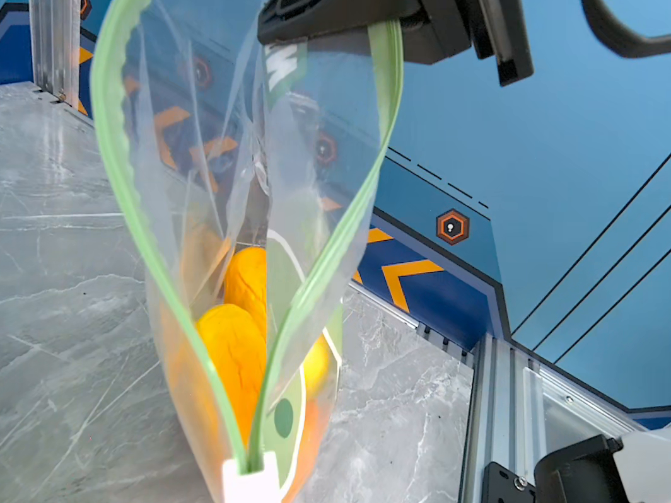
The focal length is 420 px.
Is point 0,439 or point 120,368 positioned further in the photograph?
point 120,368

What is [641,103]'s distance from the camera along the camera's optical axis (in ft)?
1.44

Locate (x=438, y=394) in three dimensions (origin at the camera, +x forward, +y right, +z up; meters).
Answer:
(0.473, 0.120, -0.155)

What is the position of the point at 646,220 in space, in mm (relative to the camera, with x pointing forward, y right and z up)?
(476, 359, 33)

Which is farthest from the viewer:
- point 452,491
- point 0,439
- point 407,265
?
point 407,265

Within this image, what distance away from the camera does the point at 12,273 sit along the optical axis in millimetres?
384

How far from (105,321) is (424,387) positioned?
33.2 cm

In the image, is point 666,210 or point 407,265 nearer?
point 666,210

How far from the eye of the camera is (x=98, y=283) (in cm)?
41.1

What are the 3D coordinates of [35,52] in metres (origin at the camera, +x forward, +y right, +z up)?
(0.647, -0.424, 0.262)

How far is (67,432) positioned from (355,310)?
12.49 inches

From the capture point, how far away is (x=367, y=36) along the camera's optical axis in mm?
164

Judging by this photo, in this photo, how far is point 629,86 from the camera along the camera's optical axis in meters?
0.44

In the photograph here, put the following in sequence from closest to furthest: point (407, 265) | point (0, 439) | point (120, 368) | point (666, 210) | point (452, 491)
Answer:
point (0, 439), point (120, 368), point (452, 491), point (666, 210), point (407, 265)

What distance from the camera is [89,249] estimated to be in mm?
439

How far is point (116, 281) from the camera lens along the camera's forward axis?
0.42 metres

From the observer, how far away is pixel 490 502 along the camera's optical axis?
377 mm

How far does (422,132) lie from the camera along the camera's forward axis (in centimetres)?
52.8

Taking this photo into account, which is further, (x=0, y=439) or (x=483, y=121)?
(x=483, y=121)

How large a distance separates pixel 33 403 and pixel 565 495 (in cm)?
38.3

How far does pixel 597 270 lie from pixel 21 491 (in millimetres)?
597

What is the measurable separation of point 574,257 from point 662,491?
325 mm

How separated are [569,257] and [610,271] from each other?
0.171 feet
